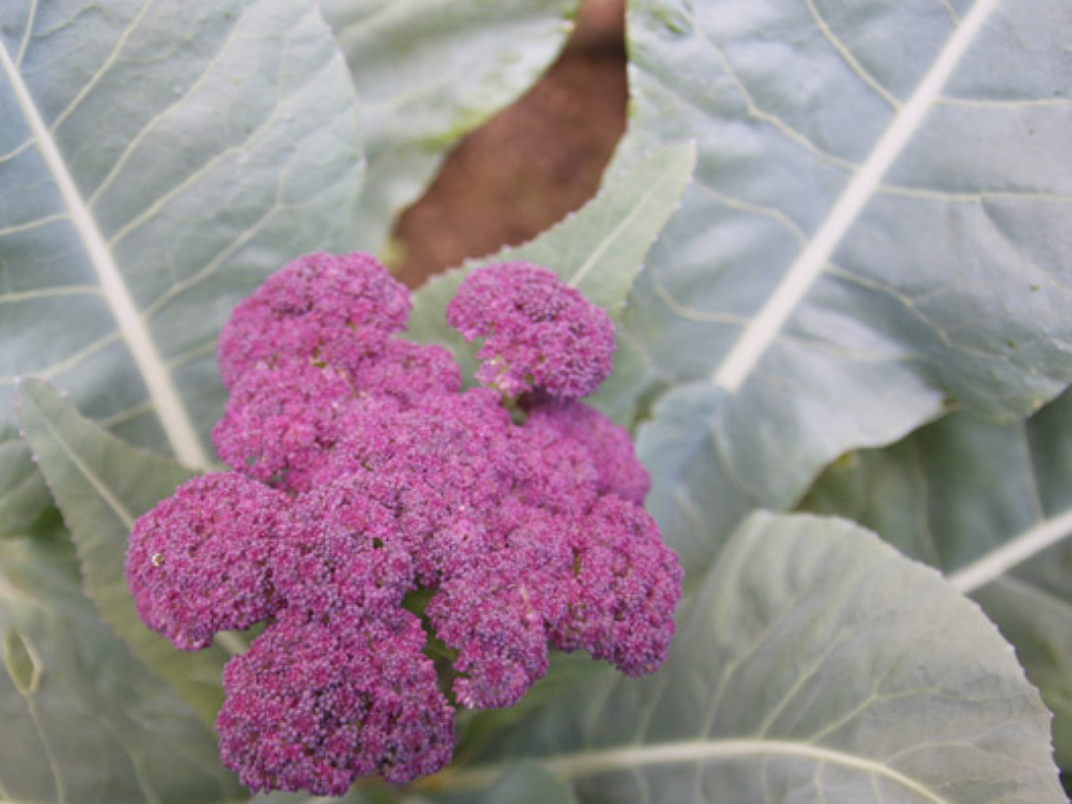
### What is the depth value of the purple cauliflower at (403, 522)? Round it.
26 cm

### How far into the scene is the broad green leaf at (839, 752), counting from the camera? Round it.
28 cm

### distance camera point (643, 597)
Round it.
27 cm

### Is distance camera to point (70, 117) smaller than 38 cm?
Yes

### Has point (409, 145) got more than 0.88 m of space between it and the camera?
No

